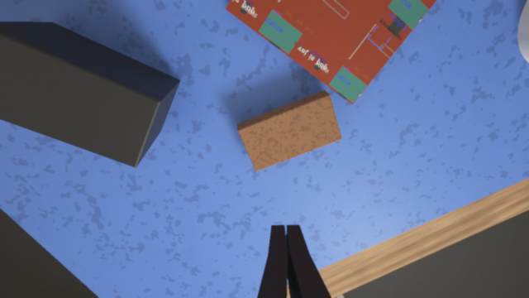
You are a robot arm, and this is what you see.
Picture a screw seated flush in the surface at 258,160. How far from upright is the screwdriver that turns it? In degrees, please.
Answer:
0
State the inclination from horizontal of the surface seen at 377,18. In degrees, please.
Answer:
0
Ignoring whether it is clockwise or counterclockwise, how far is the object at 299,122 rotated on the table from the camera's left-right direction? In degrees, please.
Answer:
20
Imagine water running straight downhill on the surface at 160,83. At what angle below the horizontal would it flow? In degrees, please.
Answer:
90
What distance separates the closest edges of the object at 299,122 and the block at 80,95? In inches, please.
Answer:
2.3
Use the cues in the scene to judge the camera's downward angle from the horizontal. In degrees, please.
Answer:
66
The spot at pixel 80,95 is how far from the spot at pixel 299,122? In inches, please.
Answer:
6.2
